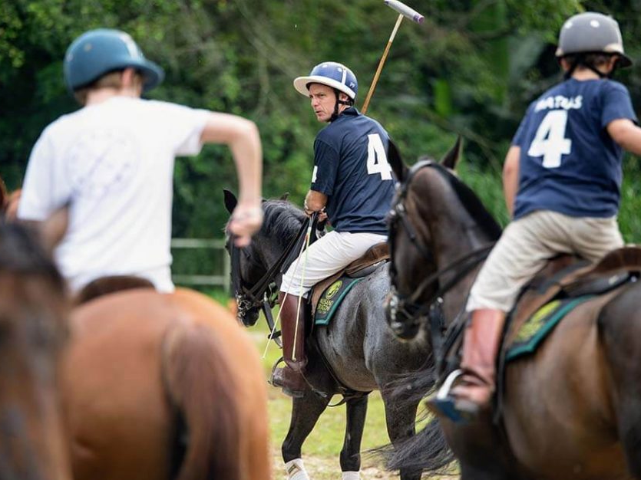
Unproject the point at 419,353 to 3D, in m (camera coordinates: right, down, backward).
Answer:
(0.65, 0.75, -15.68)

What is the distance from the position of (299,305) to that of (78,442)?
997 cm

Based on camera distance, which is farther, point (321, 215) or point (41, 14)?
point (41, 14)

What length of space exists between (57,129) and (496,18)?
40.7 metres

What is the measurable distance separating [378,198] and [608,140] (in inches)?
246

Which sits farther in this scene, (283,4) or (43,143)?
(283,4)

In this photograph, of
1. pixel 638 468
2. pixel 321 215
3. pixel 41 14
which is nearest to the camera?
pixel 638 468

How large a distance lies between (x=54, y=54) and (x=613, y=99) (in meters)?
31.6

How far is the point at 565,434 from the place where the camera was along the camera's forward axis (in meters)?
9.82

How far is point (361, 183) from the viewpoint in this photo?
54.8 feet

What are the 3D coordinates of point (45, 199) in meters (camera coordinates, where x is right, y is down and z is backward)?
(-0.95, -0.14, -8.32)

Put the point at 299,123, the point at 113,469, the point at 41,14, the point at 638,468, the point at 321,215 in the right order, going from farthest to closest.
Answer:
the point at 299,123, the point at 41,14, the point at 321,215, the point at 638,468, the point at 113,469

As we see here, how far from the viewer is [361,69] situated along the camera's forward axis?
4687cm

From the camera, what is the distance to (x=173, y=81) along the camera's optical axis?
1730 inches

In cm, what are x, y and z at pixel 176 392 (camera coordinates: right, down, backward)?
(-43, 46, -719)

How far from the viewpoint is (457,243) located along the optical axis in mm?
11904

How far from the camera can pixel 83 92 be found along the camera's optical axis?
850cm

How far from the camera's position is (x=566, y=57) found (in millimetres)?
10864

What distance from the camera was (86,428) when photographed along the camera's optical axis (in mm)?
7202

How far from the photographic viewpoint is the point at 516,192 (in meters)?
11.5

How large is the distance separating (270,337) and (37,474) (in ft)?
40.1

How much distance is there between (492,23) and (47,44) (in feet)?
38.8
